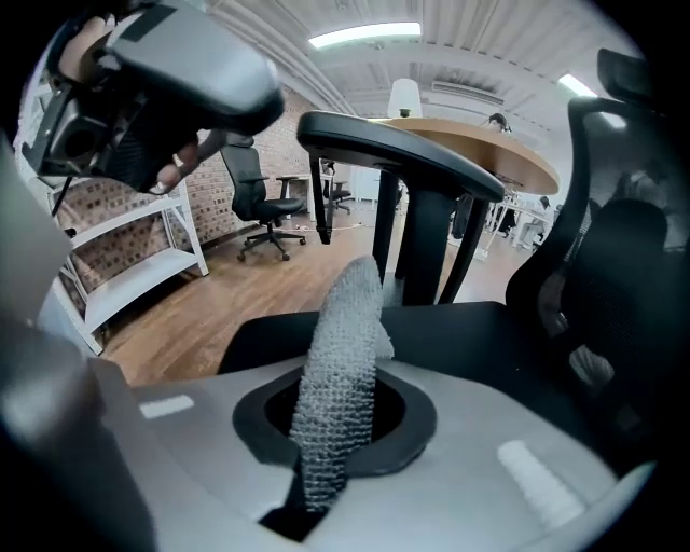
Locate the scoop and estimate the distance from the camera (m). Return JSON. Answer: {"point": null, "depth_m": null}
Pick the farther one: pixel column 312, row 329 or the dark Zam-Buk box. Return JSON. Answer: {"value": null}
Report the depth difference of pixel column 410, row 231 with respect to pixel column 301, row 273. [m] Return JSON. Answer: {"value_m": -0.989}
